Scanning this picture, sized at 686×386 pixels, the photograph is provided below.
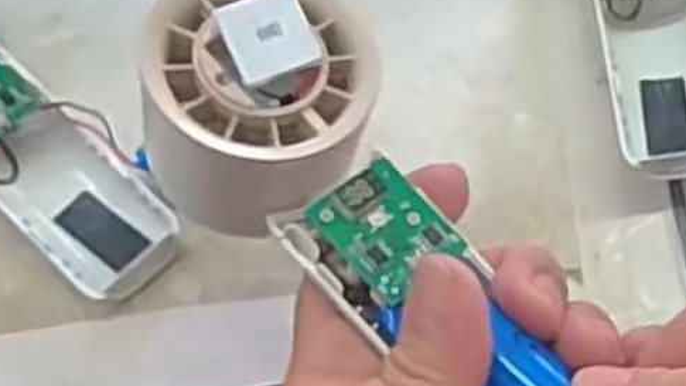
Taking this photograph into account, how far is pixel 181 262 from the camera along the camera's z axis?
0.39 m

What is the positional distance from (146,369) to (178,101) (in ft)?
0.41

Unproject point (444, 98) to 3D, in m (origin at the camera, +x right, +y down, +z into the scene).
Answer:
(0.037, -0.034, 0.401)

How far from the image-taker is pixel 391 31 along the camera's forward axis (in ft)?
1.37

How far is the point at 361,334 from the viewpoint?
10.99 inches

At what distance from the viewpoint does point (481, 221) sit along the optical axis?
1.232ft

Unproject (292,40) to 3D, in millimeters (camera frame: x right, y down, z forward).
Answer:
(-12, -37, 279)

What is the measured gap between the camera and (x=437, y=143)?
1.291ft

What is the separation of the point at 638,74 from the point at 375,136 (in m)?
0.10

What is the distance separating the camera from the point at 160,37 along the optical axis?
0.28 meters

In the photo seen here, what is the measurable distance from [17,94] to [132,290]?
75 millimetres

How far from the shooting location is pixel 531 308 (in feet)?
0.88

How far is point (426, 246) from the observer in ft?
0.92

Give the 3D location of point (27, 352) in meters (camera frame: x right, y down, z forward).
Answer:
(-0.102, 0.053, 0.381)

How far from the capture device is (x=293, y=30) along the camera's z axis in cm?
28.0
